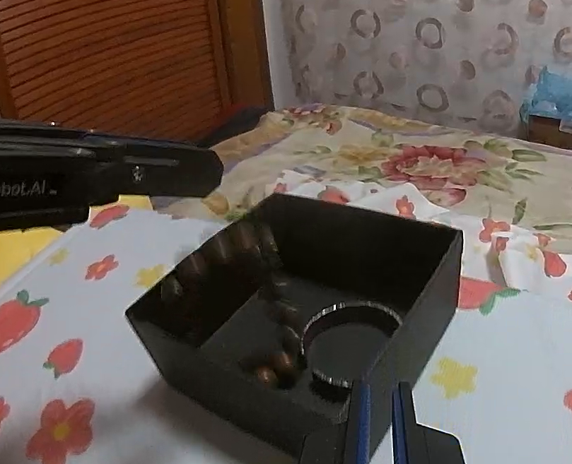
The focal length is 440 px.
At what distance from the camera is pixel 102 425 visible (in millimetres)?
218

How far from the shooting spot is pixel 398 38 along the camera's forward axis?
73.56 inches

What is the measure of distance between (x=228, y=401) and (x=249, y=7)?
7.216 ft

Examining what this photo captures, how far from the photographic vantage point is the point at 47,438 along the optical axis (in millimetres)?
215

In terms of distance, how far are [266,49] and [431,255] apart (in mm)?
2243

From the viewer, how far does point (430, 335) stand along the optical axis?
0.201m

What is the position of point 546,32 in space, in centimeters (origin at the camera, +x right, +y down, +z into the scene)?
(104.4, -90.7, 148.0)

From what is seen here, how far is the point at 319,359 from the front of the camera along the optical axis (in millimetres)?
223

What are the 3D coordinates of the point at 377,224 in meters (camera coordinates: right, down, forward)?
(0.051, -0.005, 0.241)

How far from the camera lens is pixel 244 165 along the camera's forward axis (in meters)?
1.095

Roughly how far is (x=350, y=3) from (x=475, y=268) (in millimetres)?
1718

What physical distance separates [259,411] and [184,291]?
3.58 inches

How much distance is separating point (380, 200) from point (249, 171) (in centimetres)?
38.9

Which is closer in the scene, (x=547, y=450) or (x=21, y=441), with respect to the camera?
(x=547, y=450)

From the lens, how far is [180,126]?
1213 millimetres

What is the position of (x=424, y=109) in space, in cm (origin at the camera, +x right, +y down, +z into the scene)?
(64.1, -60.5, 197.5)

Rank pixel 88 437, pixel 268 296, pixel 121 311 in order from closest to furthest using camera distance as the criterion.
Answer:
pixel 88 437, pixel 268 296, pixel 121 311

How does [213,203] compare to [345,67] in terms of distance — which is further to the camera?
[345,67]

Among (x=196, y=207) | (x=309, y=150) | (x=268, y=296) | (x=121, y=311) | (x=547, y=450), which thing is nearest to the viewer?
(x=547, y=450)

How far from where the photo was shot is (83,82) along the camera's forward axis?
36.13 inches

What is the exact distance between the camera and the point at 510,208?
0.854m

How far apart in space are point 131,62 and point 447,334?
1.067 meters

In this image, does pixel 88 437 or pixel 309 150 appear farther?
pixel 309 150
